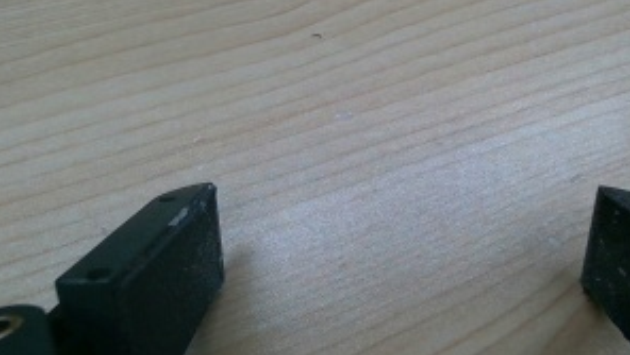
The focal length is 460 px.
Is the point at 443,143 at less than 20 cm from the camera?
yep

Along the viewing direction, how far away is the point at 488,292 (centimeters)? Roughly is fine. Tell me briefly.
Along the camera's viewing axis, the point at 488,292 is 10 cm out.

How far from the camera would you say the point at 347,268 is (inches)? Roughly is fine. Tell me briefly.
The point at 347,268 sits 4 in from the camera.

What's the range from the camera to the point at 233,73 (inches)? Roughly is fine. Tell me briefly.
From the lens, the point at 233,73 is about 5 in away.

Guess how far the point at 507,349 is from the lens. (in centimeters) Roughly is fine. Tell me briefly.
Along the camera's viewing axis, the point at 507,349 is 10 cm out.

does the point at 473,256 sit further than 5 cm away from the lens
yep

